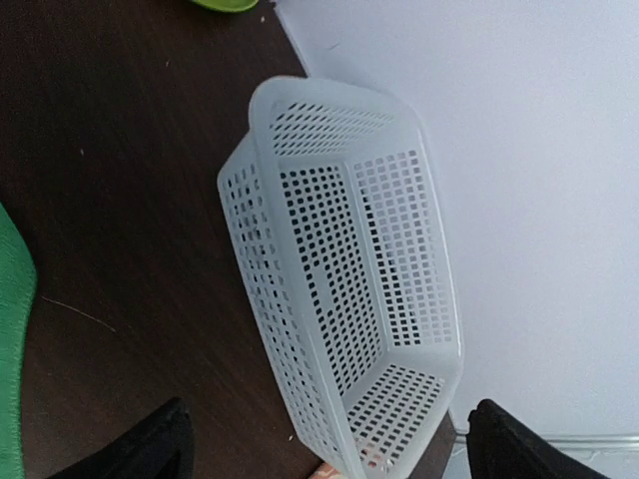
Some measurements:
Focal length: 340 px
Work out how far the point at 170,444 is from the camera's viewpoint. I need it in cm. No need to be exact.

About 8 cm from the camera.

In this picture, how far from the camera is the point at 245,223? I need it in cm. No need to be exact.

23 cm.

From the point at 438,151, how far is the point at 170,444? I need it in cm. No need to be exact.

I get 40 cm.

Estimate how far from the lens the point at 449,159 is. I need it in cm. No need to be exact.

Depth: 39 cm.

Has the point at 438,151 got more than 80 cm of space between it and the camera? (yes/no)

no

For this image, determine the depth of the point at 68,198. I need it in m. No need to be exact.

The camera is 0.17 m from the point at 68,198.

